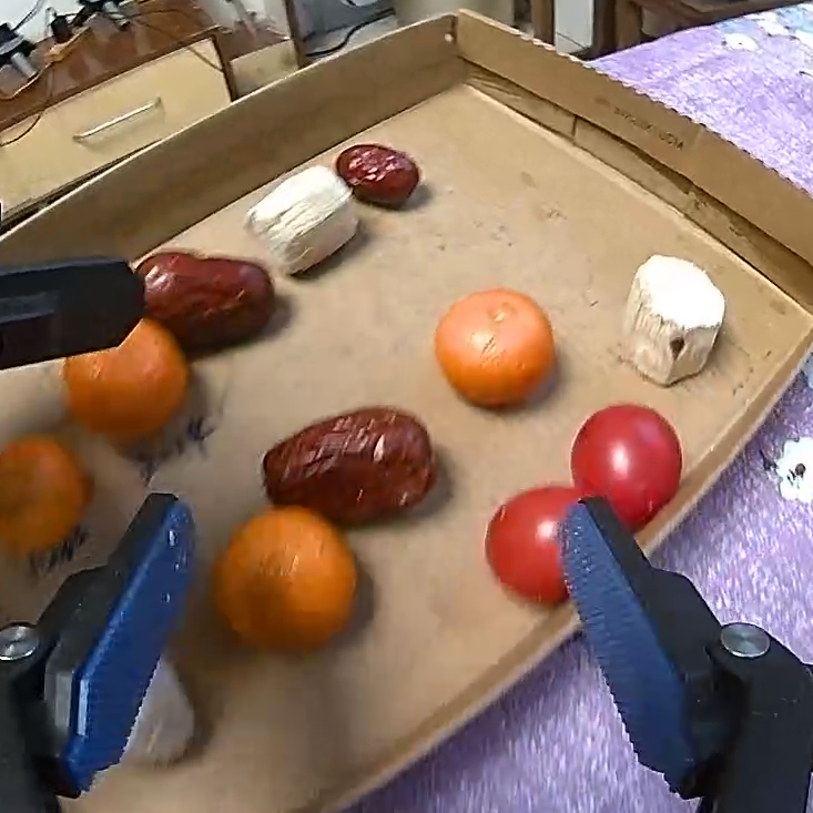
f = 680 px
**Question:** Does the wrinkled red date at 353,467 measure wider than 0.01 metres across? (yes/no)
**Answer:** yes

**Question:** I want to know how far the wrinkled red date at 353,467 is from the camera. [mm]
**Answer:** 165

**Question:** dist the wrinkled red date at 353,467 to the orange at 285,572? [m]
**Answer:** 0.032

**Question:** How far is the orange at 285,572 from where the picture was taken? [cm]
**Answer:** 14.6

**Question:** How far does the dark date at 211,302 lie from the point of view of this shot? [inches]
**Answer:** 8.1

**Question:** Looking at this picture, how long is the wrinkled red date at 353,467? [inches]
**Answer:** 1.7

